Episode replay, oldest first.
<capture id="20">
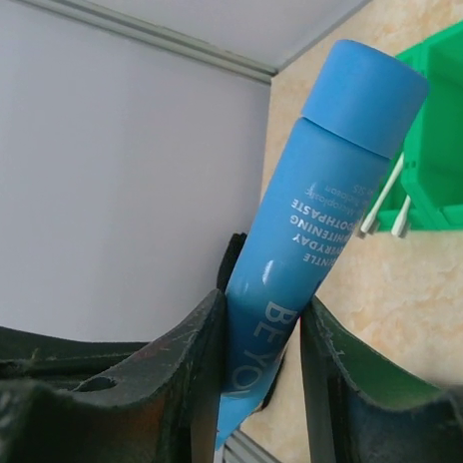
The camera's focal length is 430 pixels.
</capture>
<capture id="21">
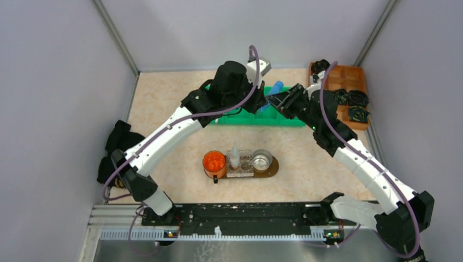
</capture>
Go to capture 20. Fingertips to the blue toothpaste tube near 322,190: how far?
about 5.3 cm
